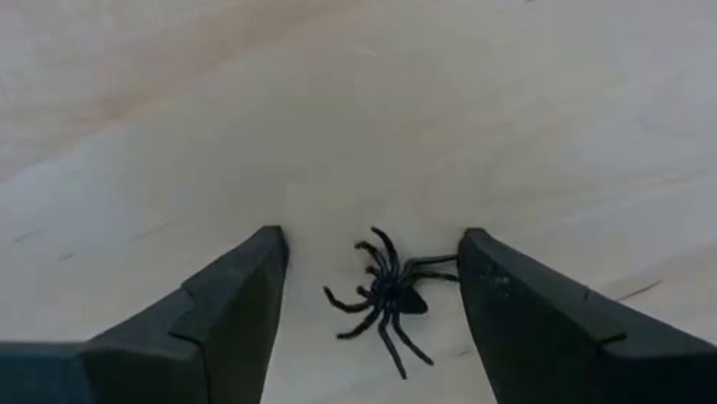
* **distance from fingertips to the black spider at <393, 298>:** 0.4 in.
